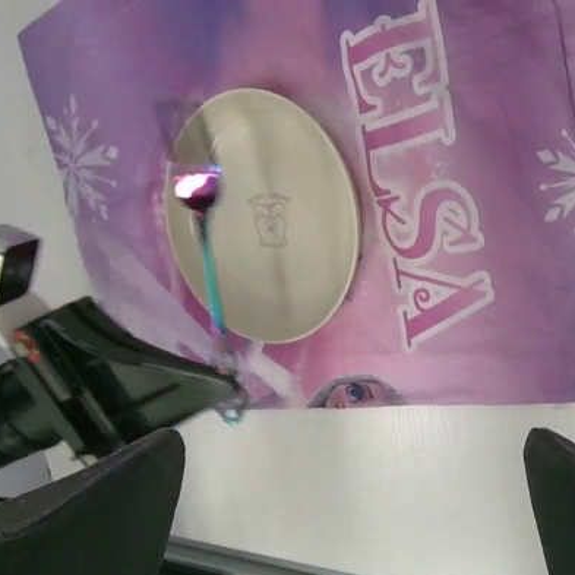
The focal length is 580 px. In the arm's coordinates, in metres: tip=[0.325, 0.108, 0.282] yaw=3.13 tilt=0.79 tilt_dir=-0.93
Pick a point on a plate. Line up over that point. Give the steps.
Plate: pixel (284, 215)
Spot straight below the gripper: (571, 295)
Error right in the image ≈ -0.228 m
Error up in the image ≈ 0.043 m
Image right, in the arm's axes = (cos(yaw), sin(yaw)) = (cos(3.13), sin(3.13)) = (-1.000, 0.012)
Image up, in the arm's axes = (-sin(yaw), cos(yaw)) = (-0.012, -1.000)
Move = error right * image right + error up * image up = -0.228 * (-1.000, 0.012) + 0.043 * (-0.012, -1.000) = (0.227, -0.046) m
Target = tip + move = (0.325, 0.108) + (0.227, -0.046) = (0.552, 0.062) m
Length of the move = sqrt(0.227^2 + (-0.046)^2) = 0.232 m
Lined up already (within 0.02 m)? 0.232 >= 0.02, so no
